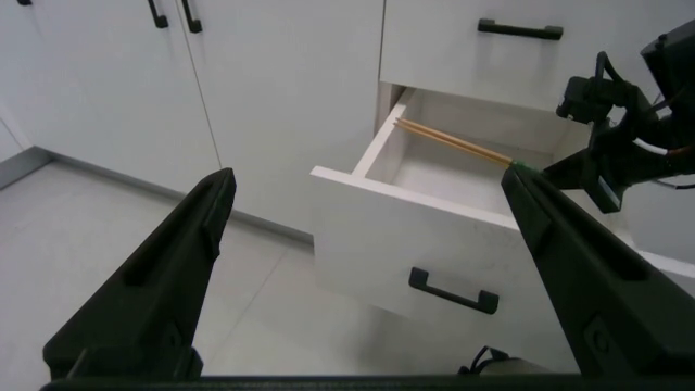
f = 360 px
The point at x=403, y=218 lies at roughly 15.2 in from the camera.
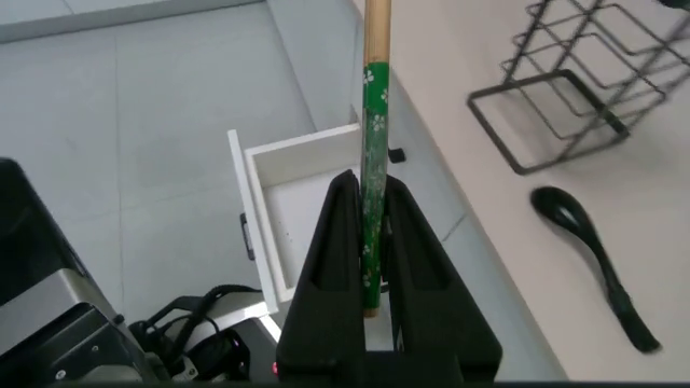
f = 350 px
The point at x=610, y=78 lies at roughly 18.2 in from the camera.
